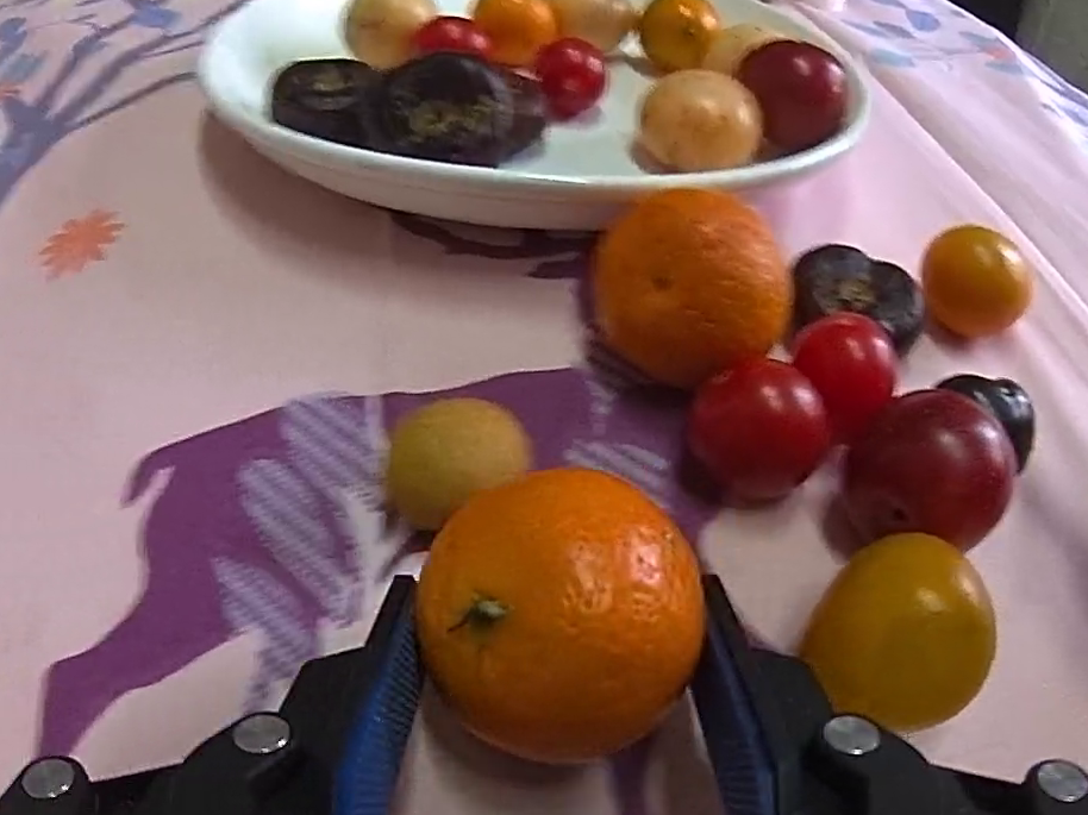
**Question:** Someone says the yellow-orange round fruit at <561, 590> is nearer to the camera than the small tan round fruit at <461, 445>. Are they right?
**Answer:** Yes.

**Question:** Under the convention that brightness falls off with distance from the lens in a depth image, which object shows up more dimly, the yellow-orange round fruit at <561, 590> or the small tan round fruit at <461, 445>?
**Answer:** The small tan round fruit.

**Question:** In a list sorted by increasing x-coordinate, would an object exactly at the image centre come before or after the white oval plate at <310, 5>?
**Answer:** After.

